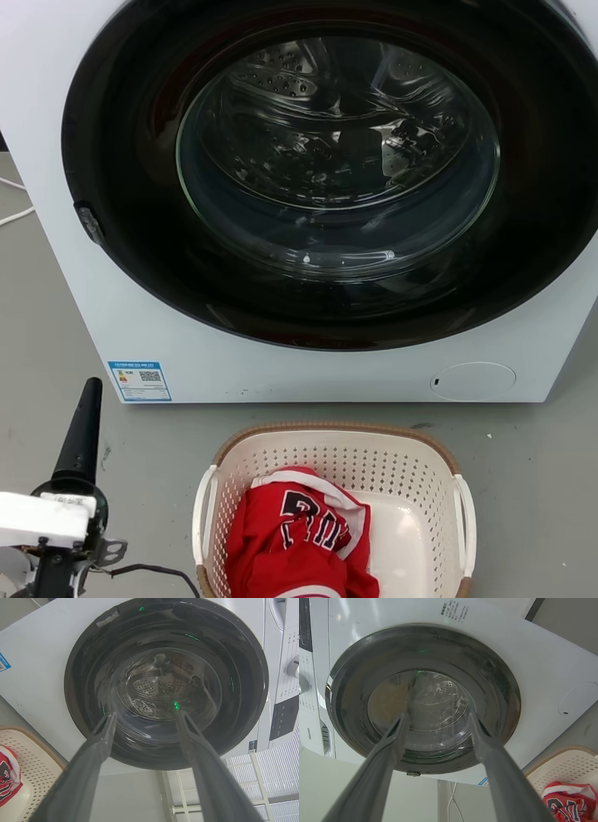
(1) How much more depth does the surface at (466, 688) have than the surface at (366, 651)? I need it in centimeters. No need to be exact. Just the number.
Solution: 9
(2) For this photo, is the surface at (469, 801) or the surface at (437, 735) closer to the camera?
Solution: surface at (437, 735)
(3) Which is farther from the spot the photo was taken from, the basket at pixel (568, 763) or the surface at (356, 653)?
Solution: basket at pixel (568, 763)
